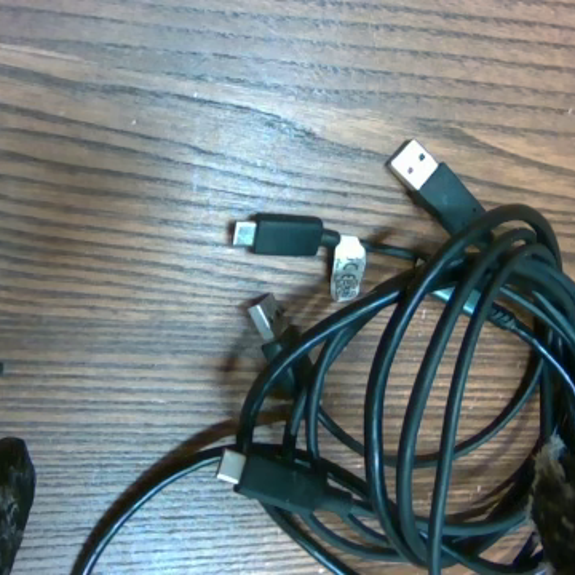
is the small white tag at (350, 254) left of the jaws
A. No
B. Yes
A.
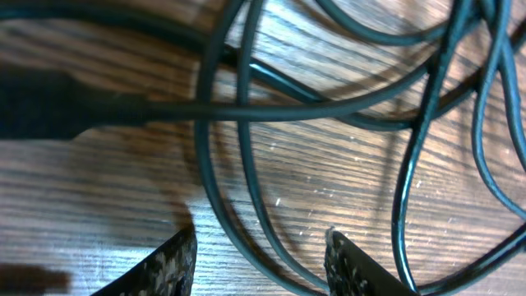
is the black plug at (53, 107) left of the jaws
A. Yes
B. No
A.
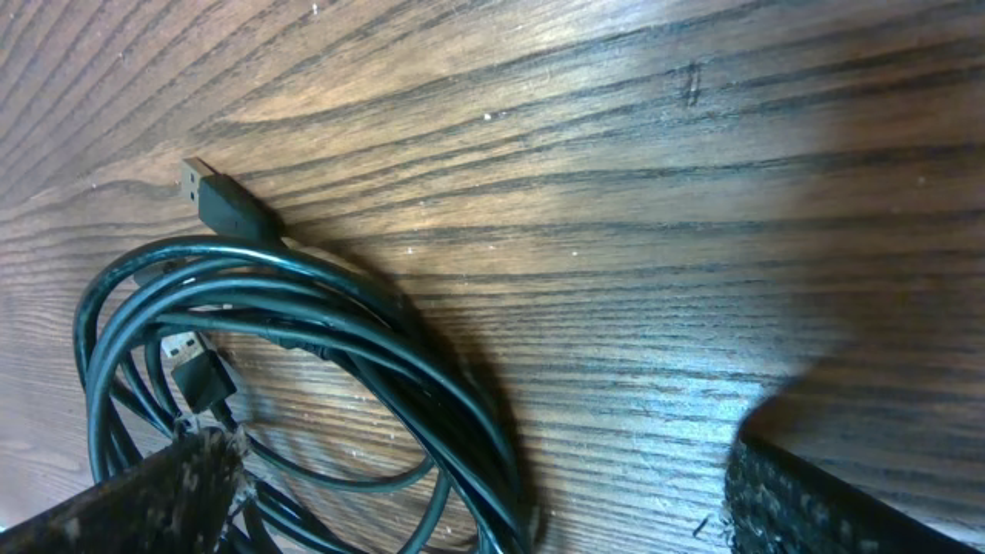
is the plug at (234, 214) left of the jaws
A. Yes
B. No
A.
